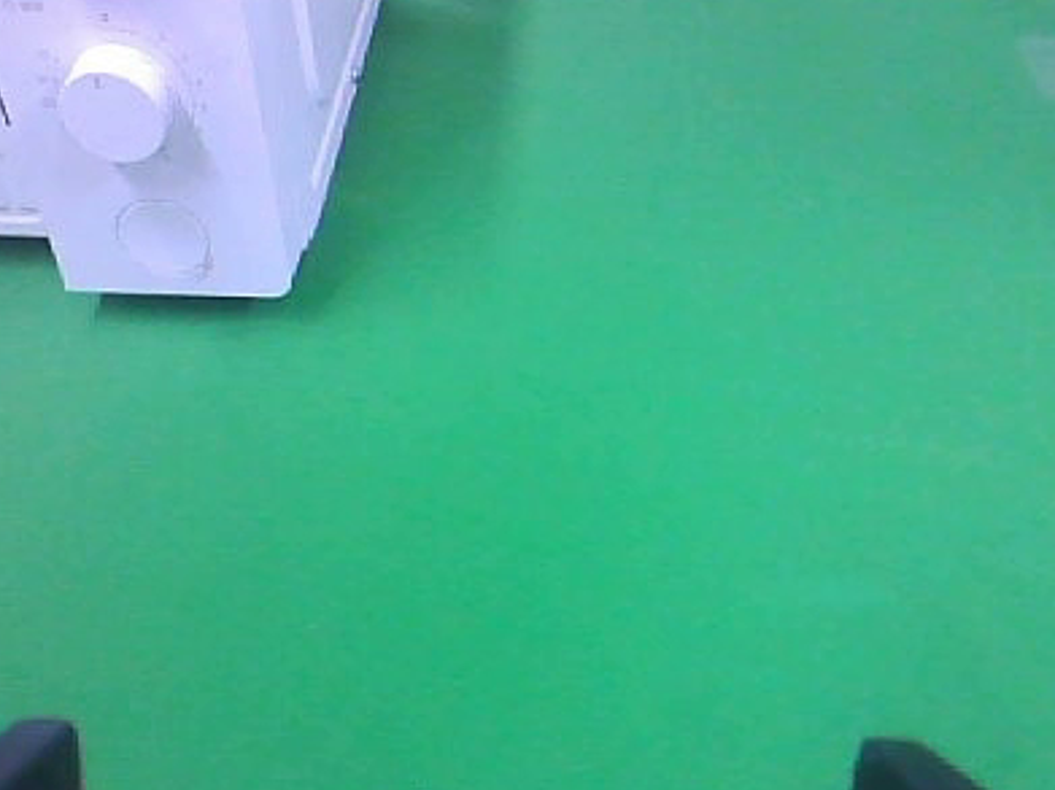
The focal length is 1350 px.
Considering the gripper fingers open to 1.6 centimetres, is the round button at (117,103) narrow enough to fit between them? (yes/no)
No
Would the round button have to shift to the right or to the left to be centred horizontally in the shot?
Right
